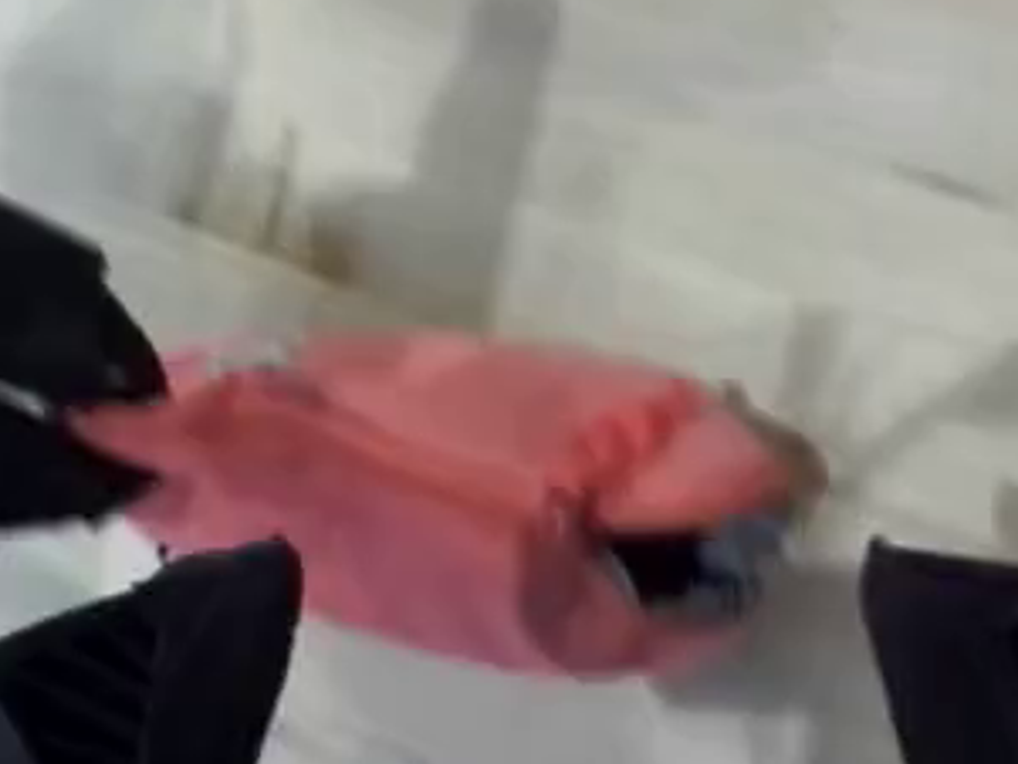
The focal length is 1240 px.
Q1. To grasp the bag seen at 532,502, what opening width is needed?
(A) 44.5 centimetres
(B) 9.4 centimetres
(C) 15.8 centimetres
(D) 26.5 centimetres
A1. (B)

Q2. Looking at this picture, how long is the bag seen at 532,502?
(A) 36.2 centimetres
(B) 18.6 centimetres
A2. (B)

